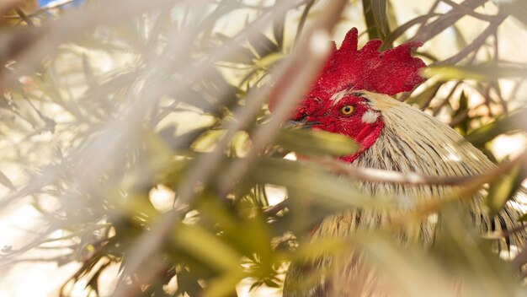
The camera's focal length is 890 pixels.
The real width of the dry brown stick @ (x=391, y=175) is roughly 0.3 inches.
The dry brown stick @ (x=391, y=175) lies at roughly 22.8 inches from the camera.
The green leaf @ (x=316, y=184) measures 0.9 inches across.
